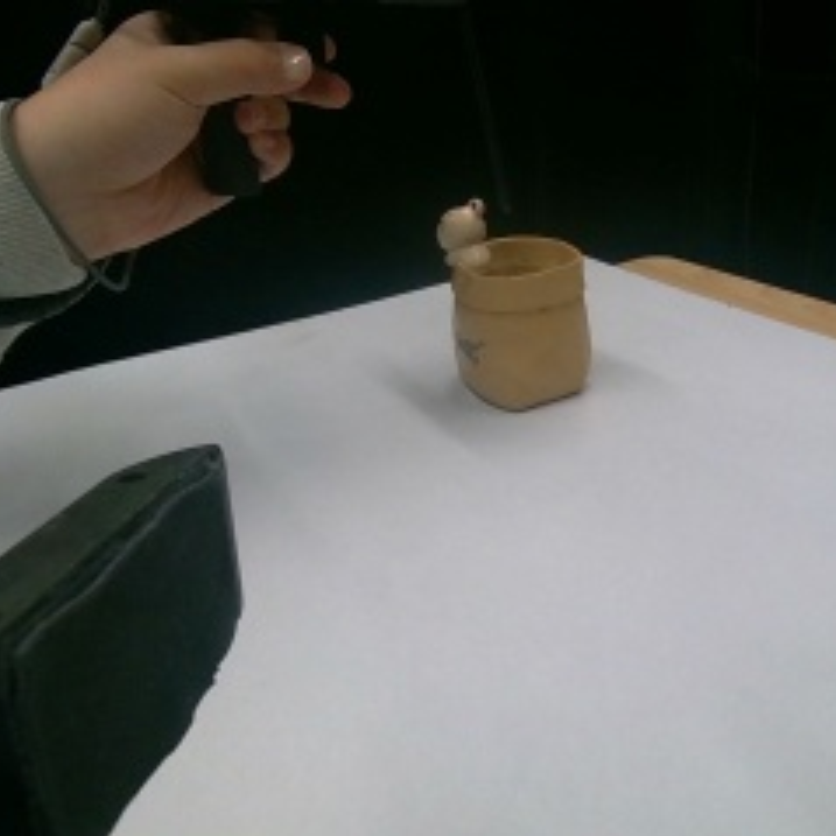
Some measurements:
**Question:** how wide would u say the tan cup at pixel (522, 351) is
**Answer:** 70 millimeters

